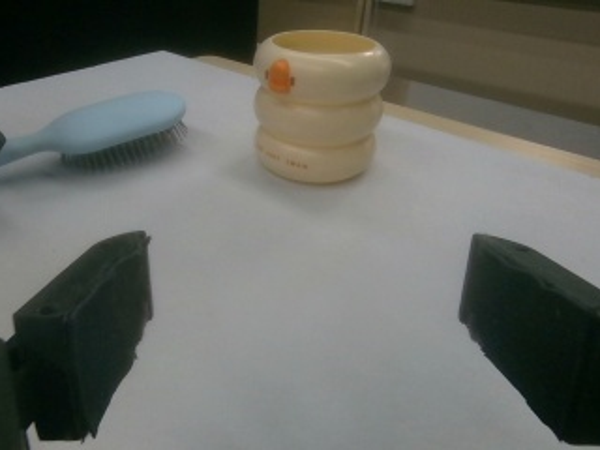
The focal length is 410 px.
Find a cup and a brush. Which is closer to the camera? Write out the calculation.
Cup: pixel (323, 70), depth: about 27.3 cm
Brush: pixel (105, 135), depth: about 32.1 cm
Compare the depths: 27.3 < 32.1
Closer: cup
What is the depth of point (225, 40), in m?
1.31
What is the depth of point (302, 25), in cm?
177.6
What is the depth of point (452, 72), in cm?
160.8
